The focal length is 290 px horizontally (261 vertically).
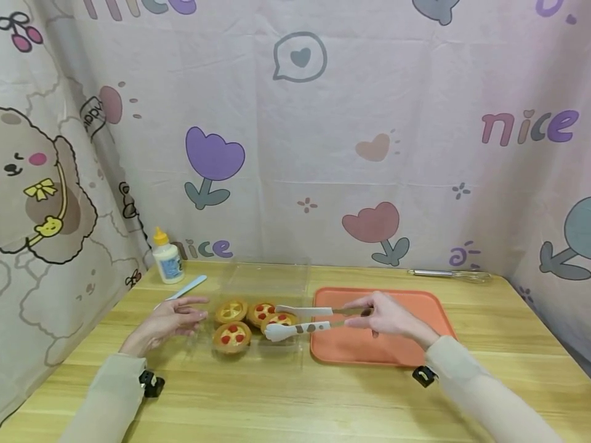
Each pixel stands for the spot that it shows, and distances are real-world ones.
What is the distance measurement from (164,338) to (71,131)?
1.537 ft

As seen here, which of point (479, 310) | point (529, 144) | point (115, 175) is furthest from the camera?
point (115, 175)

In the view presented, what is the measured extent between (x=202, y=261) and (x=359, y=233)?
0.46 meters

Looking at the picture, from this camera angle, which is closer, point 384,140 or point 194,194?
point 384,140

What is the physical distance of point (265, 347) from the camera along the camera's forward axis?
1.919 feet

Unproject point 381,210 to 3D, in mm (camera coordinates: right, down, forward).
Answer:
(223, -30, 724)

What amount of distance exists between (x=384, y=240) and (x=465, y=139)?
0.34 metres

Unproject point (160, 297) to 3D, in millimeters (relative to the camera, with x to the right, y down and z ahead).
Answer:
(-334, 210, 729)

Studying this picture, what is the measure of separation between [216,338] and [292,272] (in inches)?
11.07

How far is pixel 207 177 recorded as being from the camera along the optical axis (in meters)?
0.71

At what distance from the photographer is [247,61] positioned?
1.844ft

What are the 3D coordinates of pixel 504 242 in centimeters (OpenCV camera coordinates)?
(55.5, 6.1, 72.6)

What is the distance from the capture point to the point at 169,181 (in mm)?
724

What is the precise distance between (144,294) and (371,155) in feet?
2.19

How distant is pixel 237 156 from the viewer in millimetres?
671

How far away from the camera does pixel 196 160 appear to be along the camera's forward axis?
693 millimetres

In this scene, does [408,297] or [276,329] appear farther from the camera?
[408,297]

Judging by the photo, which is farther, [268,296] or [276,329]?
[268,296]

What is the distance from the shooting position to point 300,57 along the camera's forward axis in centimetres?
53.3

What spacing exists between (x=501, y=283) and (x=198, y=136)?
868mm

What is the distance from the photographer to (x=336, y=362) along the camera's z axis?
0.55 metres

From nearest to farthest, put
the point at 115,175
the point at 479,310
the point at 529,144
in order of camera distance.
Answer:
the point at 529,144 → the point at 479,310 → the point at 115,175

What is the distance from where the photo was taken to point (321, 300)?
0.68m
